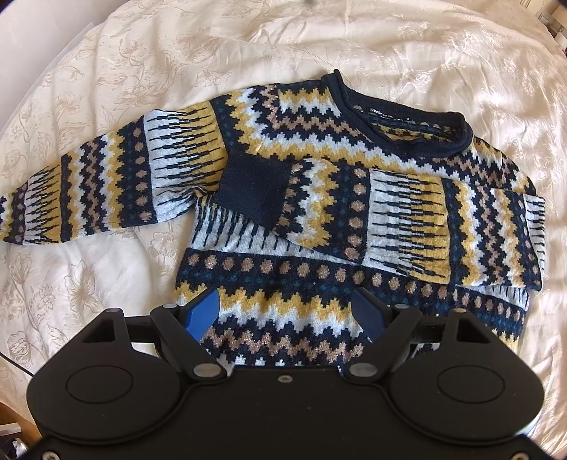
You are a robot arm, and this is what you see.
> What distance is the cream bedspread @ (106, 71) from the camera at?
12.2 inches
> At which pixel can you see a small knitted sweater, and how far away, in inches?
(319, 198), 9.7 inches
